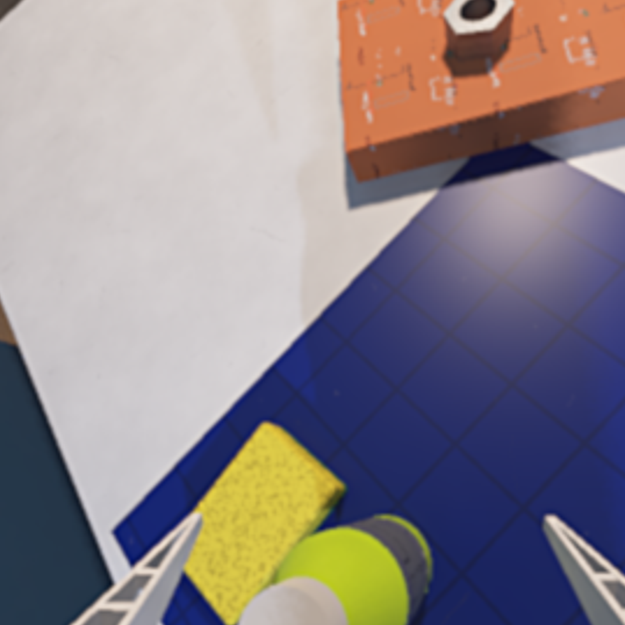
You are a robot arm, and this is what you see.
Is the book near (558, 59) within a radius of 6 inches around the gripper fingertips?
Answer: No.
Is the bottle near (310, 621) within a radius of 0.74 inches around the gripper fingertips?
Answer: No.
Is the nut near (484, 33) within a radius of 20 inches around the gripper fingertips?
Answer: Yes.
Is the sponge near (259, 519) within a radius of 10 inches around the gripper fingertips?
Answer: Yes.
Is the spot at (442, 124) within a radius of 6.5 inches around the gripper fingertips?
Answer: No.
